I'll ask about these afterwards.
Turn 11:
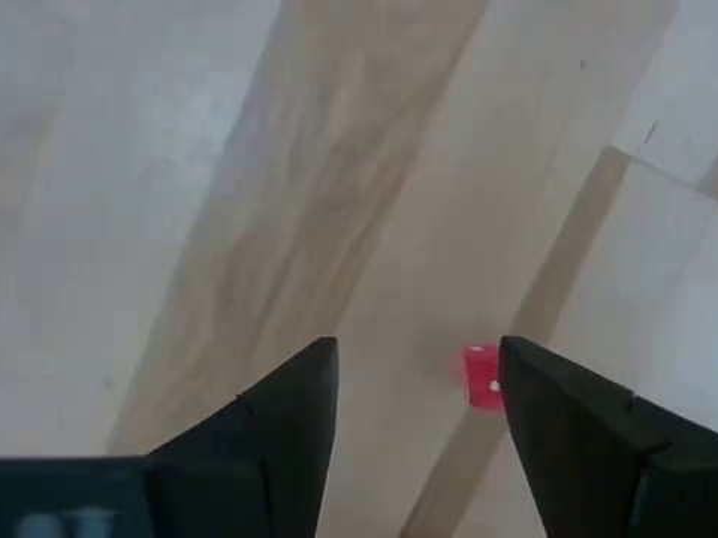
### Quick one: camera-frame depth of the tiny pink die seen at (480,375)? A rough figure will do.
Around 134 mm.

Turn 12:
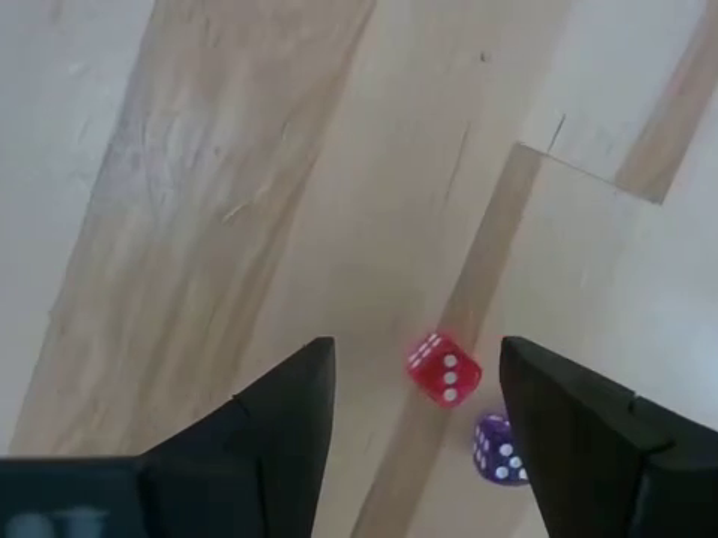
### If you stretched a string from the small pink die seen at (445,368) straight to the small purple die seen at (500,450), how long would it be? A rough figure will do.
About 24 mm, straight-line.

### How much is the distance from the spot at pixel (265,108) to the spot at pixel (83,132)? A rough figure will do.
It comes to 42 mm.

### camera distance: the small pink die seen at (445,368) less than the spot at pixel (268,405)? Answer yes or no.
No

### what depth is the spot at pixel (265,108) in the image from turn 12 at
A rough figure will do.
115 mm from the camera.

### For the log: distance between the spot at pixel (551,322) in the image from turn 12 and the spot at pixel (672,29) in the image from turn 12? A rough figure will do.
Approximately 79 mm.

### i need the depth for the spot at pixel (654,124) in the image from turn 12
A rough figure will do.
It's roughly 120 mm from the lens.

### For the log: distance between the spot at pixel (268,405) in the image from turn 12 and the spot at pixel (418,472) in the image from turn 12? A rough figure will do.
Best guess: 74 mm.

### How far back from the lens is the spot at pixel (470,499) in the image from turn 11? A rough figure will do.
The depth is 143 mm.

